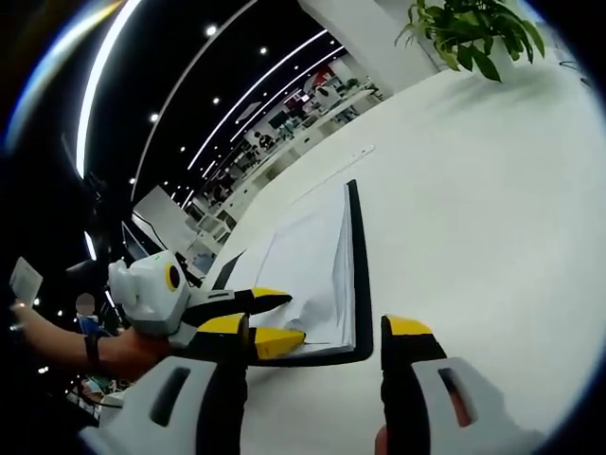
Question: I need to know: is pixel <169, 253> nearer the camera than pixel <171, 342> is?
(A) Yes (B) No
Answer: (B)

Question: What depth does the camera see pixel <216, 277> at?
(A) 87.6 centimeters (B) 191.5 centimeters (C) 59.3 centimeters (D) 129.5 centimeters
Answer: (C)

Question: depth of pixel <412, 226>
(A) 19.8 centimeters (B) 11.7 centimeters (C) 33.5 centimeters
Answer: (A)

